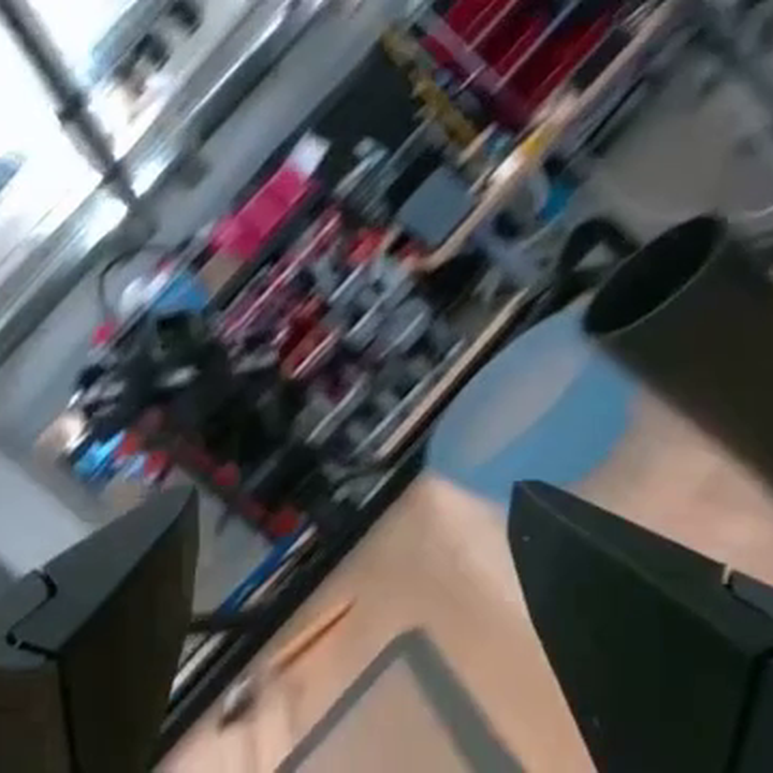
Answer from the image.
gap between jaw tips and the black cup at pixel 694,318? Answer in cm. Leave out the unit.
22.9

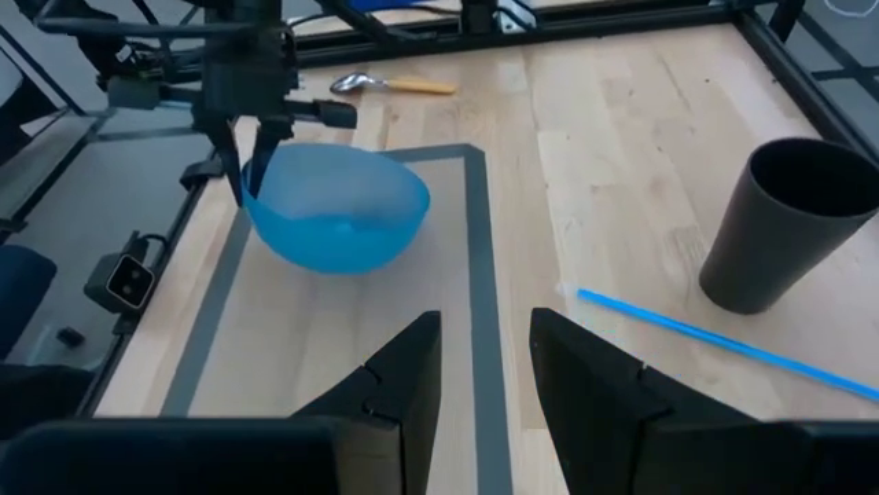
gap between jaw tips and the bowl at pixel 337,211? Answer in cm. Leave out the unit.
39.1

